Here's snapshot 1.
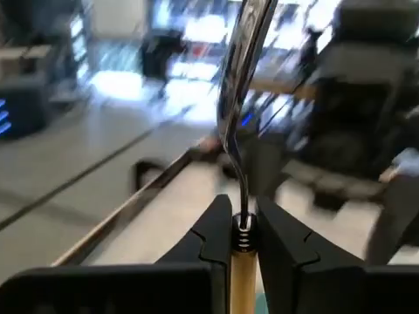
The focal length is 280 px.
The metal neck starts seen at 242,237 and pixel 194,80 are 15.0ft apart.
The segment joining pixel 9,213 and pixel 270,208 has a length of 7.7ft.
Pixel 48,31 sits 12.7ft from the camera.
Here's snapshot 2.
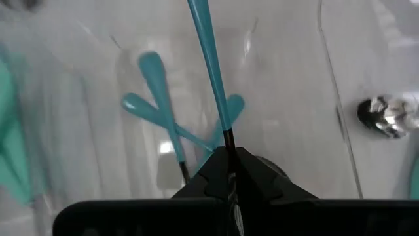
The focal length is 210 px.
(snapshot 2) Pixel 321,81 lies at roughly 0.7ft from the camera.
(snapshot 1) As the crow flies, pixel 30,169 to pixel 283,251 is 9.6ft.
